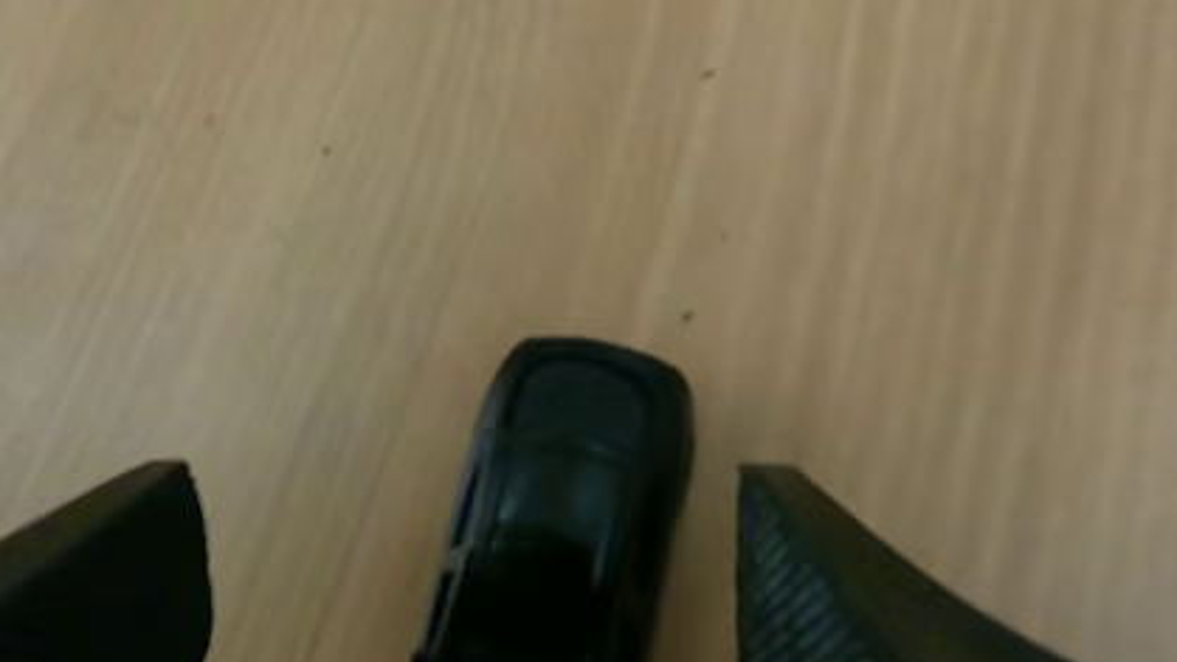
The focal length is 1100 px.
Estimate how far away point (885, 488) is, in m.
0.146
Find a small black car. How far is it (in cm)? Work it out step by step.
Pixel: (544, 640)
Opposite edges: (434, 594), (649, 640)
Size in the image = √((649 - 434)² + (640 - 594)²) = 220 px
Actual size ≈ 2.6 cm
Distance from the camera = focal length × actual size / size in the image = 1100 × 2.6 / 220 = 13.0 cm
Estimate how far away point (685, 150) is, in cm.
16.4
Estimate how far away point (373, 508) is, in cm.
15.2
